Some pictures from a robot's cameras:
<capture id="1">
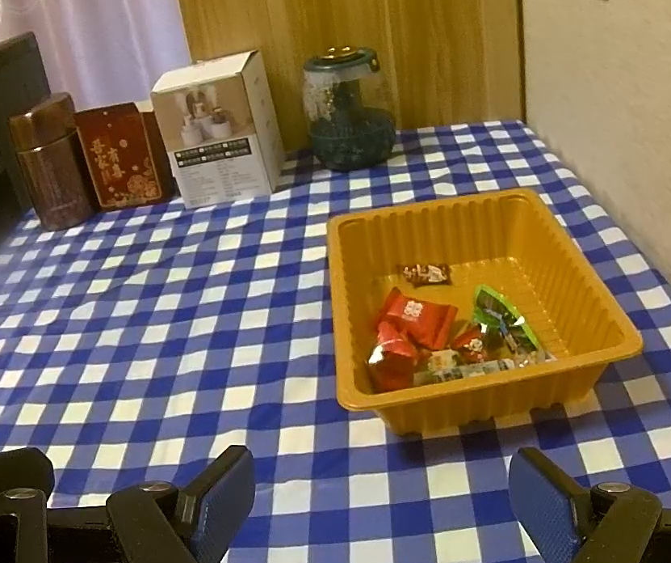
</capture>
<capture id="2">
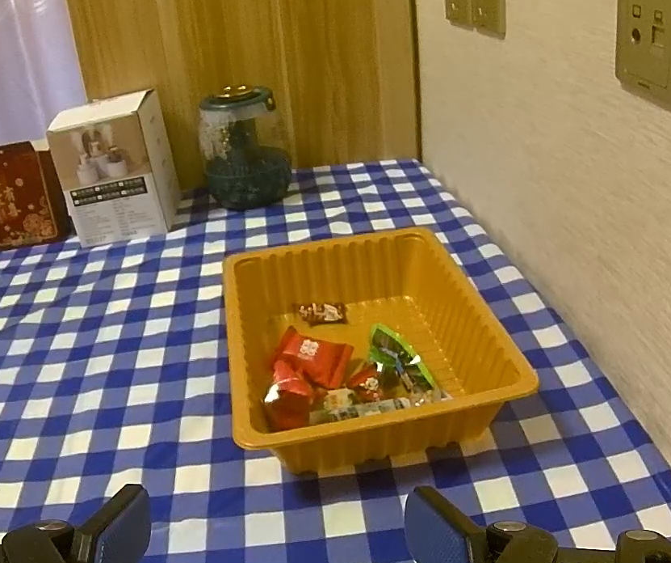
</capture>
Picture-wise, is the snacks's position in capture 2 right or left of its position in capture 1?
left
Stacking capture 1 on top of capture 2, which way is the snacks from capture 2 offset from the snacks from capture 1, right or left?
left
